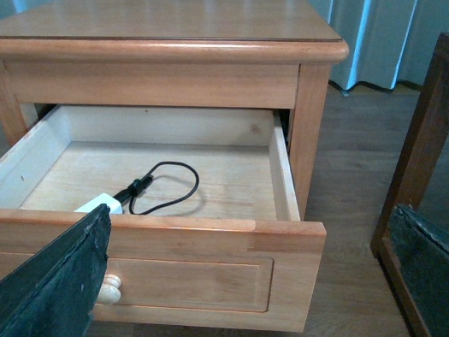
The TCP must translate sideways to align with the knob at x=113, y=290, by 9.7 centimeters left.
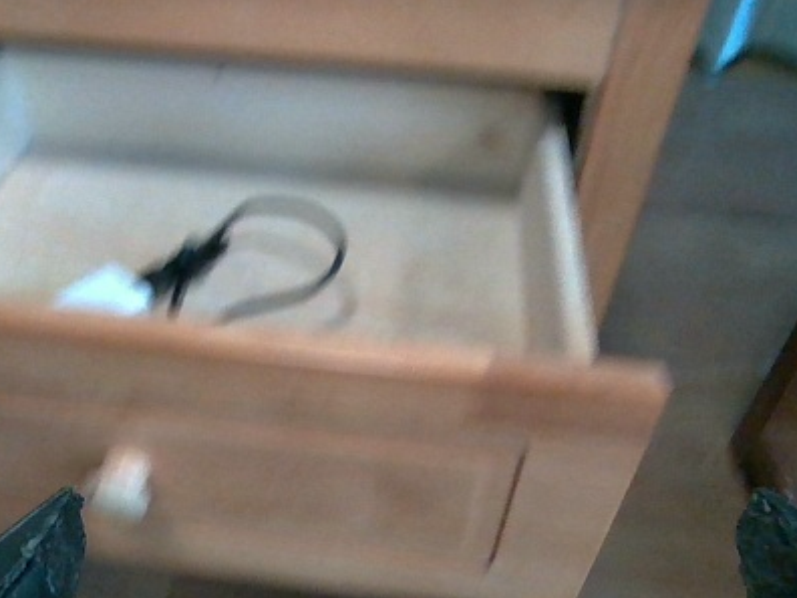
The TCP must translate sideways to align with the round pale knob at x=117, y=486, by 8.6 centimeters left.
